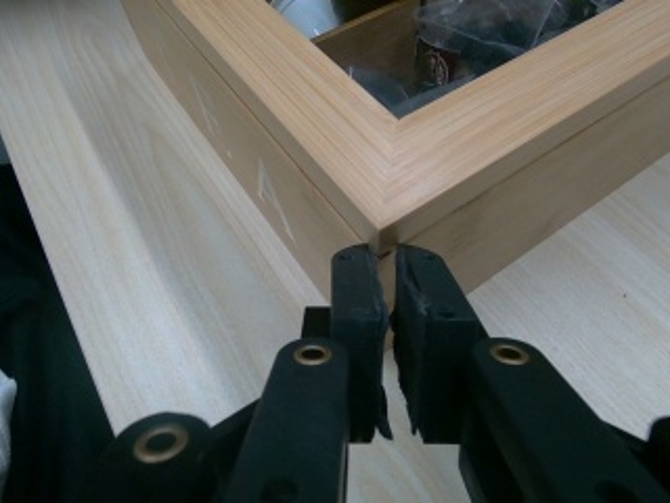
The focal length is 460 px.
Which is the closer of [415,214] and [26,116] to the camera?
[415,214]

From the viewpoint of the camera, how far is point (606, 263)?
7.30 inches

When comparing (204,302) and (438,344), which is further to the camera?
(204,302)

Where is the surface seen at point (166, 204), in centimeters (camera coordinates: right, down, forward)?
(-7.9, -2.2, 21.3)

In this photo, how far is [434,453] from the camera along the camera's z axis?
0.15 metres

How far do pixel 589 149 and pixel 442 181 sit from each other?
0.207 feet

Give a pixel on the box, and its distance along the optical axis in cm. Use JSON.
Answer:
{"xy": [392, 189], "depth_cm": 9.1}

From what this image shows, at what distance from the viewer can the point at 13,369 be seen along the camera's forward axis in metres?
0.21

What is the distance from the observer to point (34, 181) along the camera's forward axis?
0.736 ft

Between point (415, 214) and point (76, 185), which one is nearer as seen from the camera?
point (415, 214)

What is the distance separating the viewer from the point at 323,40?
0.15m

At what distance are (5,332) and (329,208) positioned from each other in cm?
20.4

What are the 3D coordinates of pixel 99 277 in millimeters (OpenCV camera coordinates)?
(-100, 11, 194)

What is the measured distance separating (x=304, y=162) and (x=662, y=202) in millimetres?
183

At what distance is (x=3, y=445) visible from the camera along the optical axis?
18.7 cm

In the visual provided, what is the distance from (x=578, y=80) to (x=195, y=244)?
156mm

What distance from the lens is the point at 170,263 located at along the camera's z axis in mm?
196

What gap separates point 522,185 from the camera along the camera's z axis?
0.11 meters
